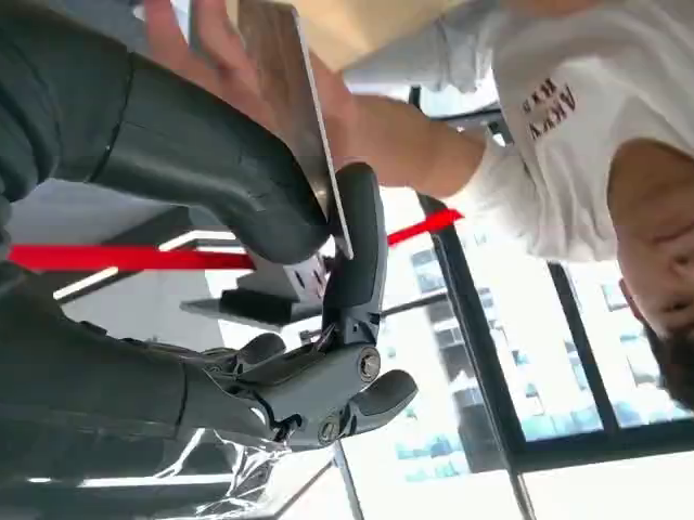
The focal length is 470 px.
Input: How far is pixel (688, 40) located from pixel (669, 118)? Give it in centimetres.
Output: I get 8.2 centimetres.
Input: Need to know the nearer one: pixel (499, 59) or pixel (688, 40).
Output: That would be pixel (688, 40).
Input: How far back from the lens is pixel (586, 81)? Give it in centimetres.
Output: Looks like 61.6 centimetres.
